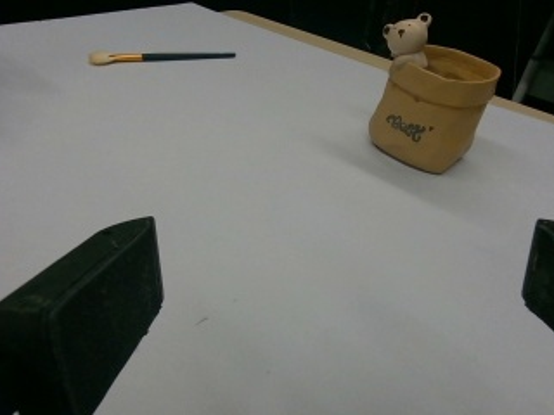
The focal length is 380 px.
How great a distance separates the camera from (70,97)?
36.8 centimetres

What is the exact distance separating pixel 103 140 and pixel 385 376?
0.271 m

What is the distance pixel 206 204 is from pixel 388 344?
0.144 meters

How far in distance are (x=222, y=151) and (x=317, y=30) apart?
1.505m

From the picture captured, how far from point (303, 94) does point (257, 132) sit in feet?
0.316

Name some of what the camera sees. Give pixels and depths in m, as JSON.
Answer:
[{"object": "holder", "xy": [433, 104], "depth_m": 0.257}, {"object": "brush", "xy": [158, 57], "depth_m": 0.451}]

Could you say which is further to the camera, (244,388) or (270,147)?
(270,147)

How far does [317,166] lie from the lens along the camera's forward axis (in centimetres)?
29.4

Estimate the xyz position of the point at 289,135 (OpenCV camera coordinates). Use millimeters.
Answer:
(12, -63, 329)

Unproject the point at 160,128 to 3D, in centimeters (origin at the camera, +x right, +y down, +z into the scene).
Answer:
(-9.9, -6.7, 33.0)

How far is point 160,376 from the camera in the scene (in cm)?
16.8

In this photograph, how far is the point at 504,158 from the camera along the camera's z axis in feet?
1.029

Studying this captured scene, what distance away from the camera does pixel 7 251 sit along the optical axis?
0.724 ft

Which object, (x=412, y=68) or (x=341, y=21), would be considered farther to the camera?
(x=341, y=21)

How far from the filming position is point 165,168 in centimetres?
28.6

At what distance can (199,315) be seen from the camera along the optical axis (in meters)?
0.191

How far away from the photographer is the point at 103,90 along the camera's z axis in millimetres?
382

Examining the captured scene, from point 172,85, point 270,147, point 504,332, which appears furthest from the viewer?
point 172,85
